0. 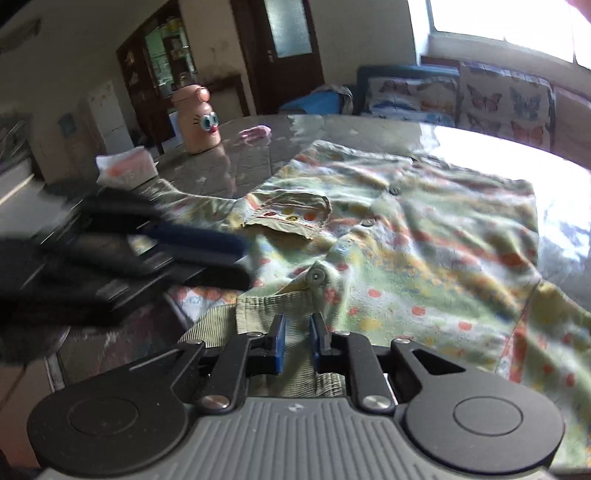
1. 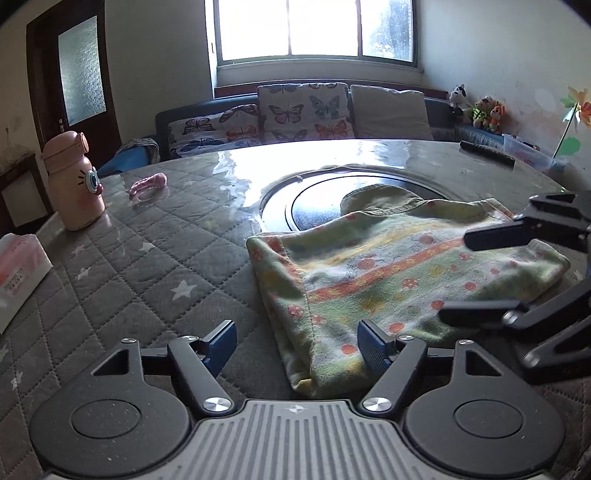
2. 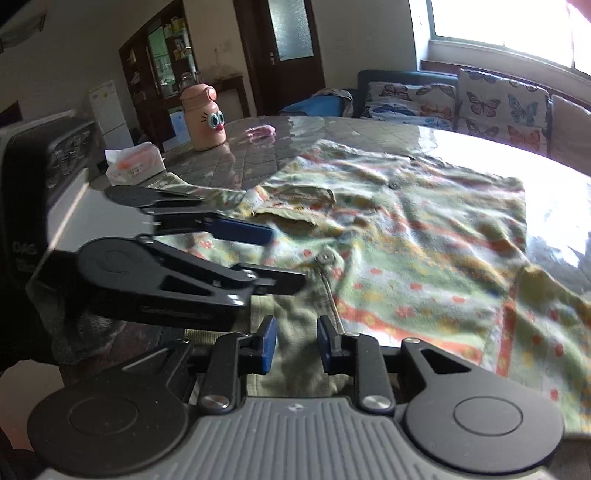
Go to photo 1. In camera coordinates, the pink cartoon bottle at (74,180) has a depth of 292 millimeters.
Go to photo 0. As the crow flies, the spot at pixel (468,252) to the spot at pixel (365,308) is 106 millimeters.
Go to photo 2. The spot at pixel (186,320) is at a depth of 115 millimeters.
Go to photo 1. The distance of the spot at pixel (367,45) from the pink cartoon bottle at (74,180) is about 2966 millimeters.
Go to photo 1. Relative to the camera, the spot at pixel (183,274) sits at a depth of 237 millimeters.
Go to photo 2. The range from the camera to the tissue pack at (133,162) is 463 millimeters.
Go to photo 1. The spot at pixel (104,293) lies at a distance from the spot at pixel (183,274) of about 89 millimeters.
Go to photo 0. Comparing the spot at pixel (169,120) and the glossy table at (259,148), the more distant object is the spot at pixel (169,120).
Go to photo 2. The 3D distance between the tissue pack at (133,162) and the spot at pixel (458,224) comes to 563 millimeters.
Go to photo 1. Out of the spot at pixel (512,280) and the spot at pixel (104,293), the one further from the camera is the spot at pixel (104,293).
